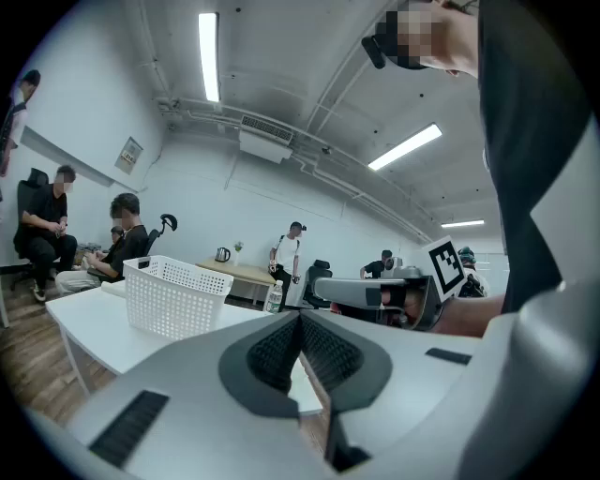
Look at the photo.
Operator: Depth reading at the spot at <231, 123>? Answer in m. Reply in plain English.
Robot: Approximately 2.09 metres.
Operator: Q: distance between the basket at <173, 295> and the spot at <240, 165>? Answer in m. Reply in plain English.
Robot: Straight line: 3.08 metres.
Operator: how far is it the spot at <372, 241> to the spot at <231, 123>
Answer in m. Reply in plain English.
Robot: roughly 4.35 metres
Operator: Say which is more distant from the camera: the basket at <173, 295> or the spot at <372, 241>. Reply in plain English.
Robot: The spot at <372, 241>, by depth.
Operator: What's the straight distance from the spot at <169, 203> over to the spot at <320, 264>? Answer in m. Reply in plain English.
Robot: Somewhere around 3.43 metres.
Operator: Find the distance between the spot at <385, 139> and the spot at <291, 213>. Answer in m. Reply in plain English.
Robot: About 2.51 metres.
